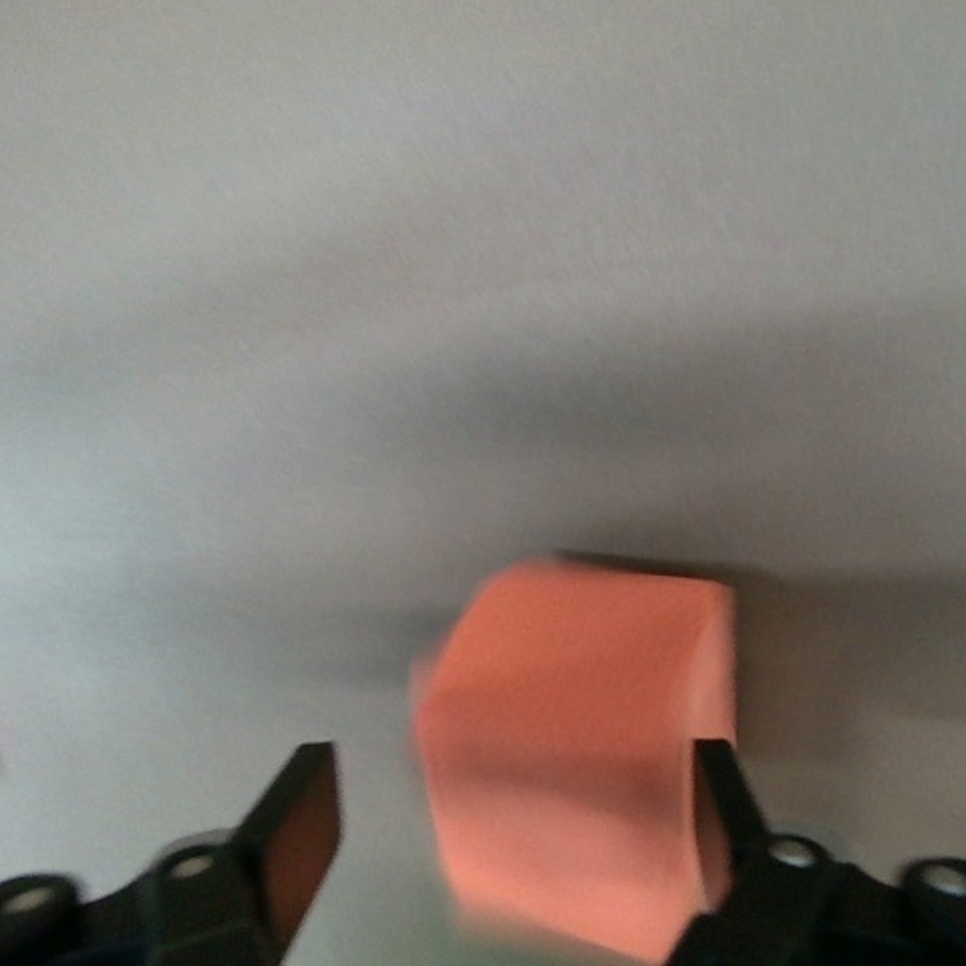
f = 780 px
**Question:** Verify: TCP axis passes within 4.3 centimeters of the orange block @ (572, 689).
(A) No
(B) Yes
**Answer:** B

